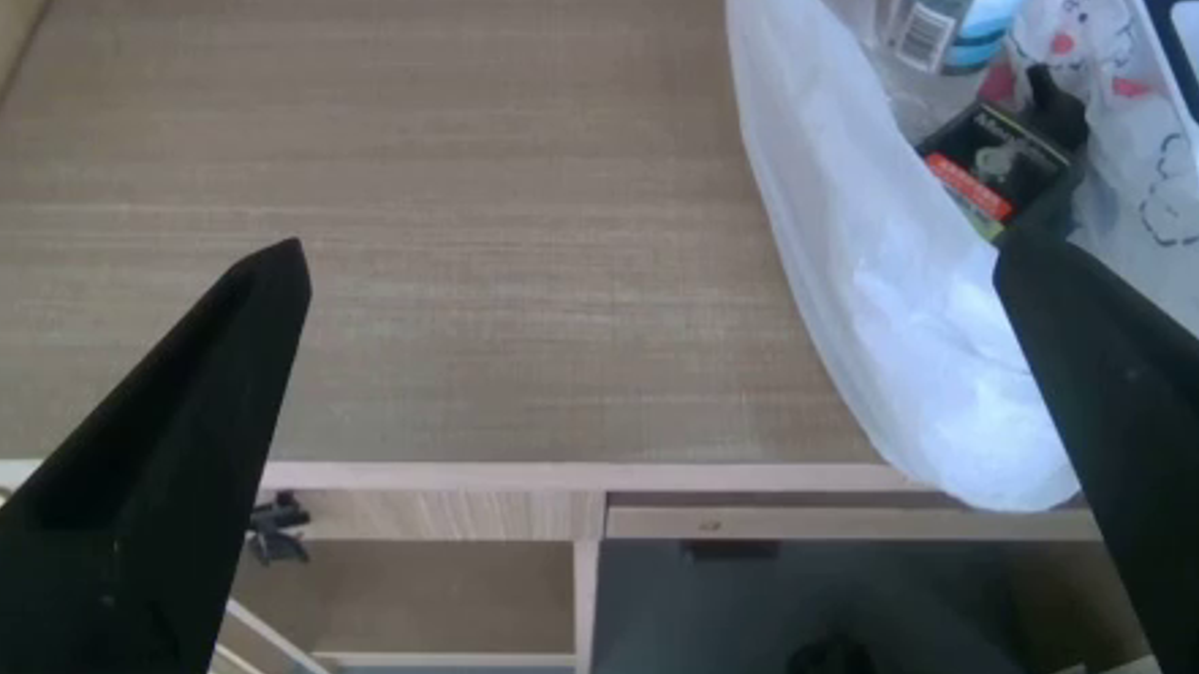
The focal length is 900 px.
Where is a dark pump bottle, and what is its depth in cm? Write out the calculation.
Pixel: (1004, 153)
Endpoints: (981, 101), (1071, 225)
Apparent span = √((1071 − 981)² + (225 − 101)²) = 153 px
Actual span ≈ 7.0 cm
Distance from the camera = focal length × actual span / apparent span = 900 × 7.0 / 153 = 41.2 cm
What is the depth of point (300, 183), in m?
0.438
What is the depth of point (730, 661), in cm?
99.2
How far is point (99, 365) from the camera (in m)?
0.384
